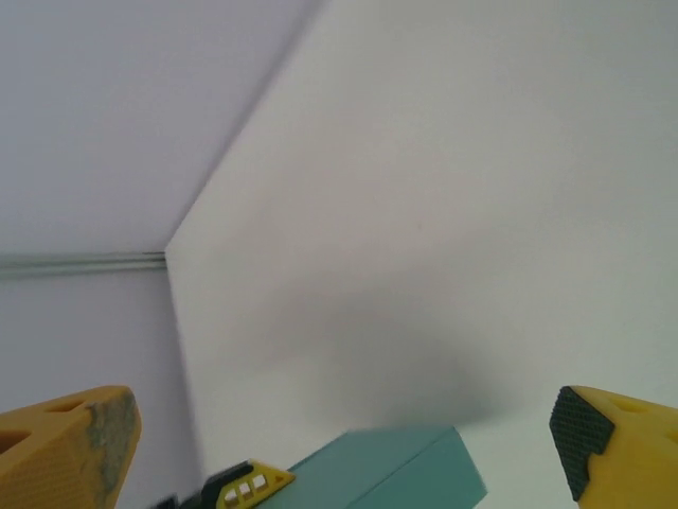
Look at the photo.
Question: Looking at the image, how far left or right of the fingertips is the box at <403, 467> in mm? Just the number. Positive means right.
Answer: +33

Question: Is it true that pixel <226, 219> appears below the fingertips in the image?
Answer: no

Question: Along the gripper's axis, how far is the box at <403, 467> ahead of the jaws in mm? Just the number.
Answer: 84

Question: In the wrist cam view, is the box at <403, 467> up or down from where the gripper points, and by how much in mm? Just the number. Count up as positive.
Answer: -132

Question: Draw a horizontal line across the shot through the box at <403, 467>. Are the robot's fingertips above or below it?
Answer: above

